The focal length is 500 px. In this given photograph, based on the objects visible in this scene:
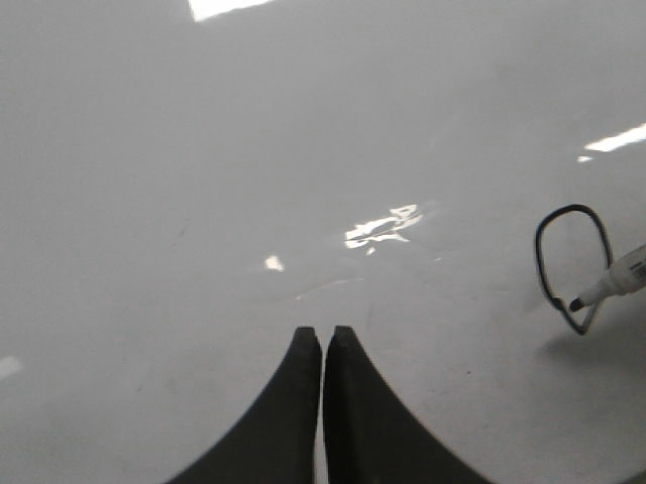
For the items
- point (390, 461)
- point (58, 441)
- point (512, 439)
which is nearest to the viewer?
point (390, 461)

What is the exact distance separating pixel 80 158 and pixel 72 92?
0.033 meters

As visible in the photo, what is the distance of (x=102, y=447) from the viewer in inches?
9.02

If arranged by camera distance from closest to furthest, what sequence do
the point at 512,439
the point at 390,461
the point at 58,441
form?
the point at 390,461 < the point at 58,441 < the point at 512,439

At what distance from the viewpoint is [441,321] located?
255 mm

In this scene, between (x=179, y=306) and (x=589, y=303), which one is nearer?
(x=179, y=306)

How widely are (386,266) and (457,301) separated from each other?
0.042 metres

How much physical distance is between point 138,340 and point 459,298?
0.525ft

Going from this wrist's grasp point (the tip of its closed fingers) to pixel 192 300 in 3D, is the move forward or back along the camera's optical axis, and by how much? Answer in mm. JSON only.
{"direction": "forward", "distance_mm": 125}

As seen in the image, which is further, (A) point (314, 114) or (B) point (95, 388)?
(A) point (314, 114)

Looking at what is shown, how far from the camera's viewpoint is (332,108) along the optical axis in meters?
0.262

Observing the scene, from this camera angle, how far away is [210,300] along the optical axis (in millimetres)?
243

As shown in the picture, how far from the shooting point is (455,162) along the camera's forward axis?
26.7cm

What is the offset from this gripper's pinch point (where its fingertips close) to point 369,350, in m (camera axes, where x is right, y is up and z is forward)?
(0.024, -0.031, 0.133)

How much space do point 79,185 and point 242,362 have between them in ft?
0.380

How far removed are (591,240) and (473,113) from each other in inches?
3.69

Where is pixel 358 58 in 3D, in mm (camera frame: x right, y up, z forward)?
(19, 87, 266)

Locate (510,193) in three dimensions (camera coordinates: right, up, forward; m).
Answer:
(0.100, 0.016, 0.269)

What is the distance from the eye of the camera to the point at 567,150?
276 millimetres

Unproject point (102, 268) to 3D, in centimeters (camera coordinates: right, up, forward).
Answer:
(-10.5, -2.2, 23.8)

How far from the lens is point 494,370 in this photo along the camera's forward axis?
25.6cm

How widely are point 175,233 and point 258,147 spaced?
2.35 inches

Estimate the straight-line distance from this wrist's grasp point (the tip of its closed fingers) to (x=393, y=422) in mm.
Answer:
42

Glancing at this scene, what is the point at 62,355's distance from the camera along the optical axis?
231 millimetres

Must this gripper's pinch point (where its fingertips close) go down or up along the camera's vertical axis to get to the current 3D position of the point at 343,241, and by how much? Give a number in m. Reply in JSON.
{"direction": "up", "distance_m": 0.023}

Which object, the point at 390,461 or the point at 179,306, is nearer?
the point at 390,461

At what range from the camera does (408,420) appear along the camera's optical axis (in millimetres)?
77
